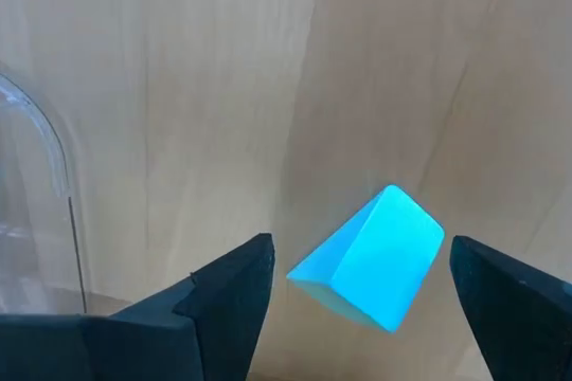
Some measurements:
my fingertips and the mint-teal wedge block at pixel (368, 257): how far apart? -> 3 mm
